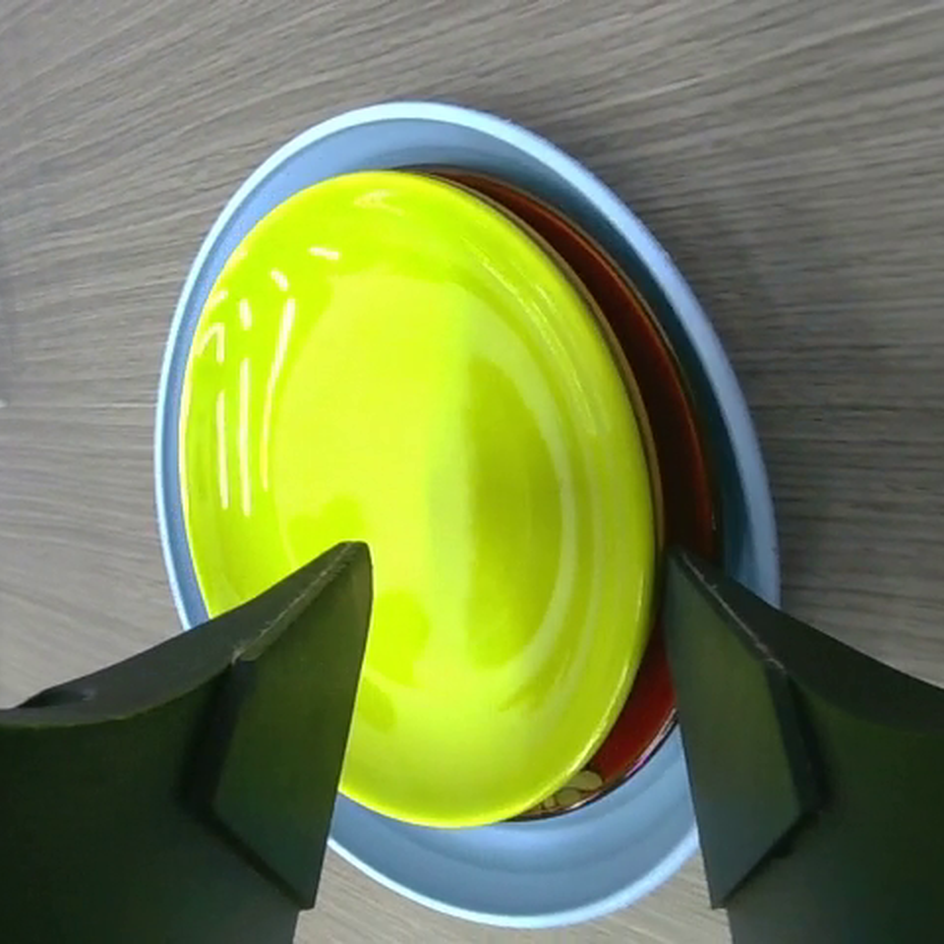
The gripper must shift which way to line up with the light blue plate at 565,870, left or right? Right.
Find the depth of the light blue plate at 565,870. About 182 mm.
left or right of the gripper, the lime green plate at 402,388? Left.
